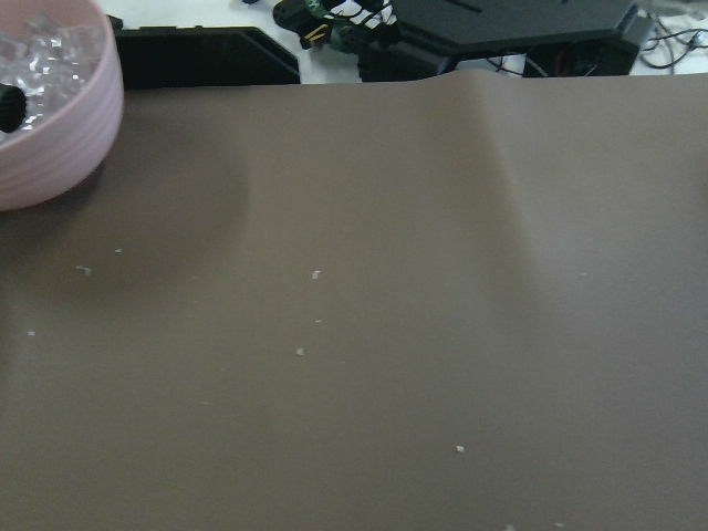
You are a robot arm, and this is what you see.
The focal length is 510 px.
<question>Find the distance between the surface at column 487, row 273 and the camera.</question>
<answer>Approximately 14.1 inches.</answer>
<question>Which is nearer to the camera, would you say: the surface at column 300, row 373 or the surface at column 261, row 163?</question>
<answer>I'd say the surface at column 300, row 373.</answer>
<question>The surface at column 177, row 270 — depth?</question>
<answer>Close to 14.3 inches.</answer>
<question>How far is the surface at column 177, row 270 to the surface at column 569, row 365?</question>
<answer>My estimate is 10.6 inches.</answer>
